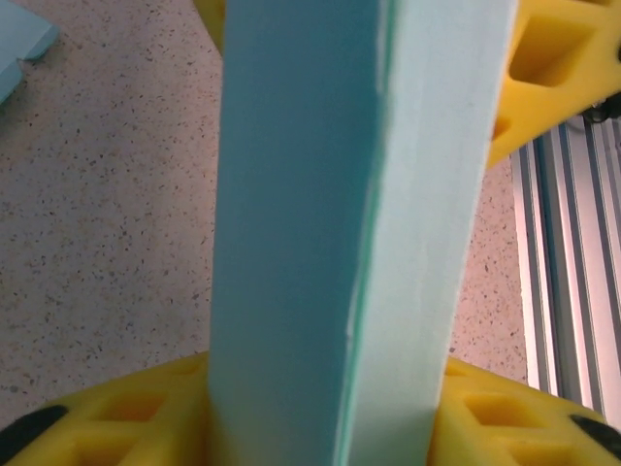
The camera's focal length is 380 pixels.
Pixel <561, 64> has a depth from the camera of 65 millimetres.
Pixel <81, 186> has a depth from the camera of 267 millimetres.
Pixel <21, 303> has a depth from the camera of 241 millimetres.
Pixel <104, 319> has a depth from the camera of 247 millimetres.
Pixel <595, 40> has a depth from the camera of 61 millimetres.
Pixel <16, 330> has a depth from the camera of 236 millimetres.
